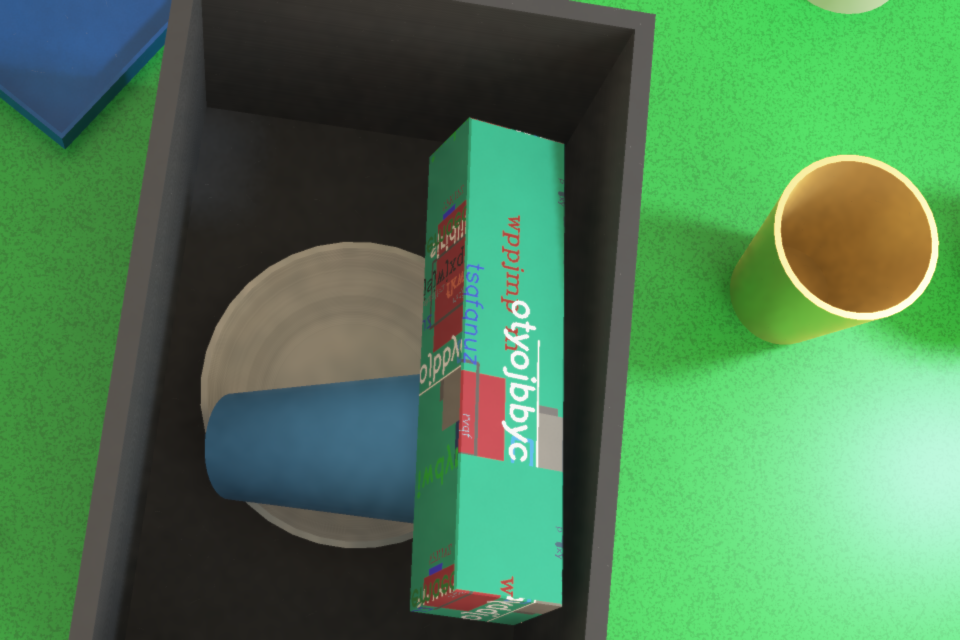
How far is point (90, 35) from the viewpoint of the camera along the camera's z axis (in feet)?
2.65

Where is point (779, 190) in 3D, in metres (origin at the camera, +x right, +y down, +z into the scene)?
(0.160, -0.069, 0.849)

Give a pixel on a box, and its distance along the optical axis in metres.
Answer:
(491,379), 0.627 metres

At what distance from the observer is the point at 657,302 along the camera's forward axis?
82.4 centimetres

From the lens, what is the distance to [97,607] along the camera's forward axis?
0.58m

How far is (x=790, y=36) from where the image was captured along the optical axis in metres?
0.87

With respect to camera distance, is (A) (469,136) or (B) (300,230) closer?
(A) (469,136)

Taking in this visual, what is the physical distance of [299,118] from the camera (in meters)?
0.81

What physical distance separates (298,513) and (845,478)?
0.28 meters

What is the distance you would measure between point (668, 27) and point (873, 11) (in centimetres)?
11.9

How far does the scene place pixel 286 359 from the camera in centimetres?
78.1

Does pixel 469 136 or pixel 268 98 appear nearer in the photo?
pixel 469 136

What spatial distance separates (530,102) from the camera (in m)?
0.76

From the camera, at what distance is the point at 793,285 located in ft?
2.38

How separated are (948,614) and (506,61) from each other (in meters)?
0.36

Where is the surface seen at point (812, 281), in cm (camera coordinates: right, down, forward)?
(17.5, -2.0, 83.5)

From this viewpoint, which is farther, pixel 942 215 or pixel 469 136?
pixel 942 215

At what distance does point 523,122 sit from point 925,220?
0.652 feet
